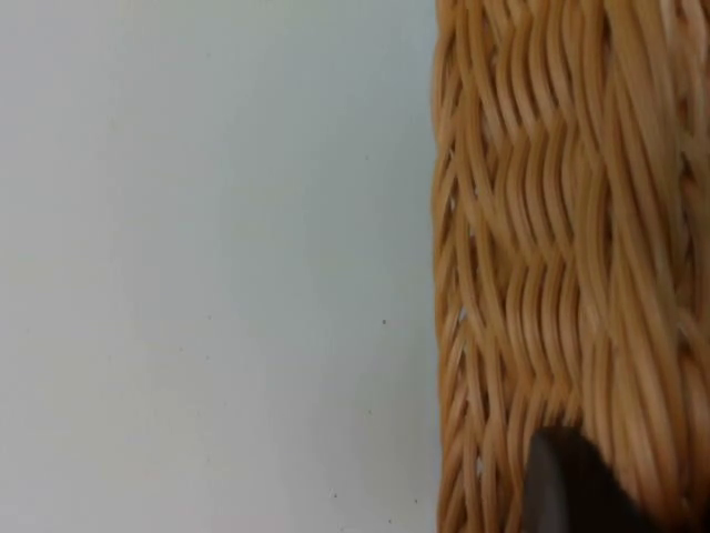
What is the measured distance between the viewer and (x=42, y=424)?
0.194 meters

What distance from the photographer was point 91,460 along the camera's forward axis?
200 millimetres

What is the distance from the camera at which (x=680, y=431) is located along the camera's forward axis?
95 mm

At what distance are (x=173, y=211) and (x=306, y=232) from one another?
4.3 centimetres

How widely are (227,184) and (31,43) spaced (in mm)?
70

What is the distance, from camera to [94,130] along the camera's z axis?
210 mm

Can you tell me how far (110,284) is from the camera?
208 mm

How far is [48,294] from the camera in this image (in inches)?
7.83

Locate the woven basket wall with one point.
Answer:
(566, 255)

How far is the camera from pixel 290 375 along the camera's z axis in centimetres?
22.6

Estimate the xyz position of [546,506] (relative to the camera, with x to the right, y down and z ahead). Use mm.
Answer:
(28, 34, 103)

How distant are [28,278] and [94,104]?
5.7 centimetres

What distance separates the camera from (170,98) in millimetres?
223

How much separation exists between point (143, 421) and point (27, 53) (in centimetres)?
11.4

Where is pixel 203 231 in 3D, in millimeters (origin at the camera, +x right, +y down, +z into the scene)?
(-51, -16, 225)
